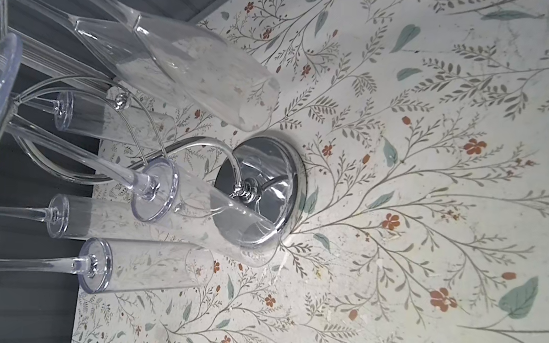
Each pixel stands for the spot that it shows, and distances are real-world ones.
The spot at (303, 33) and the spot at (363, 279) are three hundred eleven millimetres apart.
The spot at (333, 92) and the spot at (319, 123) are thirty-seven millimetres apart.
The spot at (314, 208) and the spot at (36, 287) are six hundred eighty-four millimetres apart.
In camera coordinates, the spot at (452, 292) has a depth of three hundred ten millimetres.
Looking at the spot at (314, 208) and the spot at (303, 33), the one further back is the spot at (303, 33).
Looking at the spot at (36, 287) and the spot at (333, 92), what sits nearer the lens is the spot at (333, 92).
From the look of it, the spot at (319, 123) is four hundred thirty-two millimetres from the camera.
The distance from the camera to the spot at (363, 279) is three hundred fifty-three millimetres.
